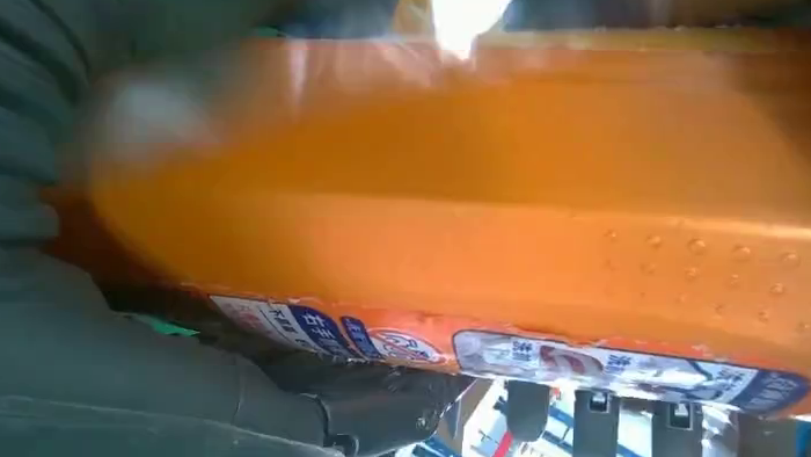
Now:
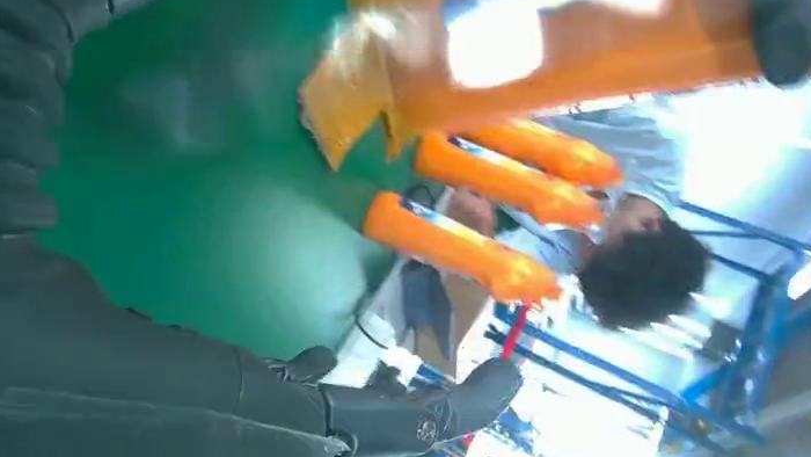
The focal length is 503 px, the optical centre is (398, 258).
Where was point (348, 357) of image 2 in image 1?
hidden
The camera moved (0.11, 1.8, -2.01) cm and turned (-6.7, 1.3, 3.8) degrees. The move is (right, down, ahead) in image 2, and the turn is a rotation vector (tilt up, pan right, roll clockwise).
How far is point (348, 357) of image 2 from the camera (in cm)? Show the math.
In image 1: hidden, so can't triangulate
Depth by eye ~ 83.8 cm
